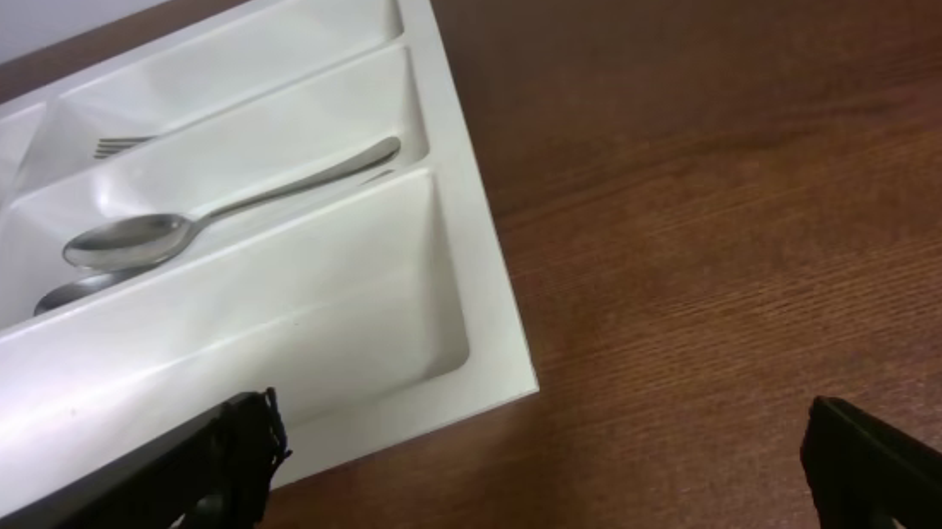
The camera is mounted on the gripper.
what's the forward distance to the spoon seen at column 137, row 240 from the fingertips along the tool axis
Reply in plain English.
The spoon seen at column 137, row 240 is 7.9 inches ahead.
Checking alignment with the spoon seen at column 137, row 240: does the arm go left or right? Reply in plain English.
Left, no doubt.
